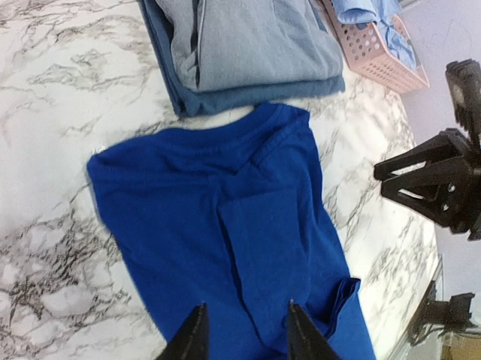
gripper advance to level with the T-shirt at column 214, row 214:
0.108 metres.
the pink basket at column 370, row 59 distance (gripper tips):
0.430 metres.
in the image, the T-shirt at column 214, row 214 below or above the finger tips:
Above.
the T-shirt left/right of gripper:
Left.
